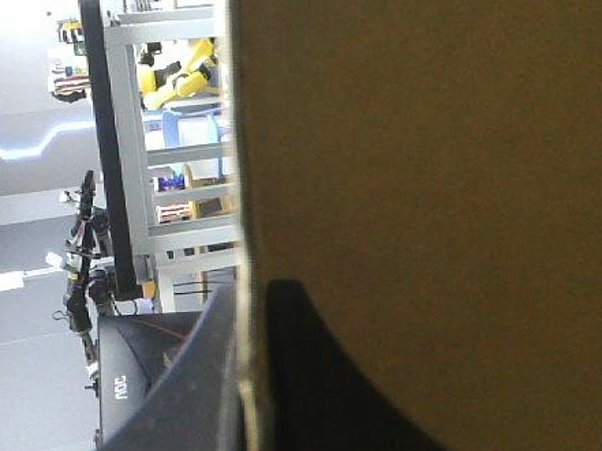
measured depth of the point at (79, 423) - 3.59 m
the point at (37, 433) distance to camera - 3.52 m
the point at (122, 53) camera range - 1.77 m
